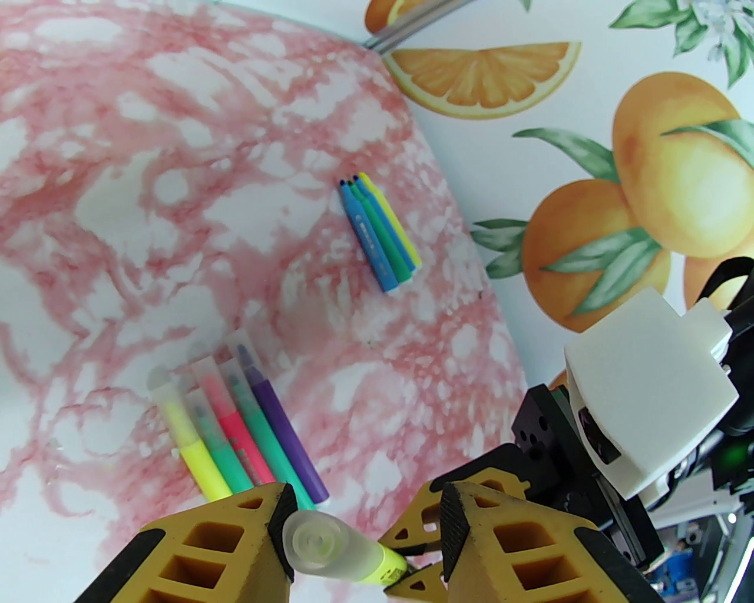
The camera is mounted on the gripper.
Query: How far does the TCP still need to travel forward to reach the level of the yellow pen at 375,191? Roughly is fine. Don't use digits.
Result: Thirty-six centimetres
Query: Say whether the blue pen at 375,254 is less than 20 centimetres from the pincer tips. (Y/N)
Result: N
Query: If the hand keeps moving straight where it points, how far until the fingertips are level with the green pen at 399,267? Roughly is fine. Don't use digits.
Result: Thirty-one centimetres
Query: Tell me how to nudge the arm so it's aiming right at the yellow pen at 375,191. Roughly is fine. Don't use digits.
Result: Three centimetres right, then zero centimetres up
